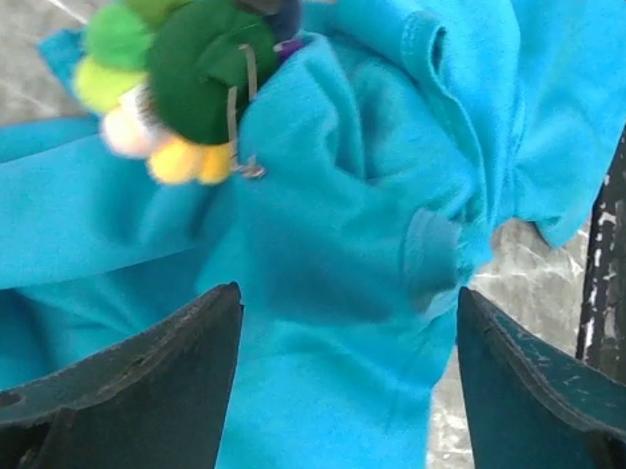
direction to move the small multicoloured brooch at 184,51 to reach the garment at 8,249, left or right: left
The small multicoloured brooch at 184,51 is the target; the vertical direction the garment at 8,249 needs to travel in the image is up.
